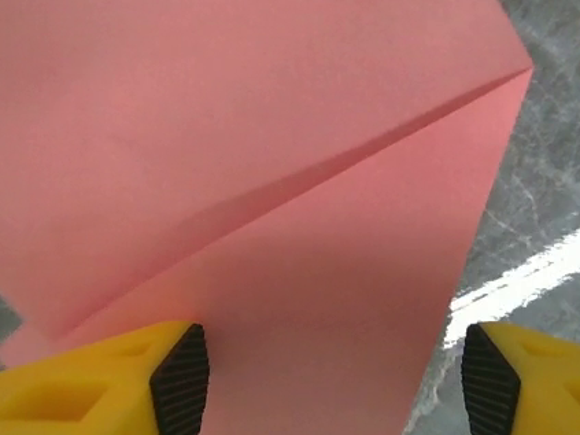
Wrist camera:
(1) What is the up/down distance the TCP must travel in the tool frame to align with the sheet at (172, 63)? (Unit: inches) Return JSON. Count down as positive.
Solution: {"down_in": -1.8}
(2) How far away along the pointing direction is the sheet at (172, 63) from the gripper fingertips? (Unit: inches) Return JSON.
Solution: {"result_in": 0.6}
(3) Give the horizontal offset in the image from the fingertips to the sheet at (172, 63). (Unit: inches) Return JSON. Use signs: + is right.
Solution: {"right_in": -1.1}
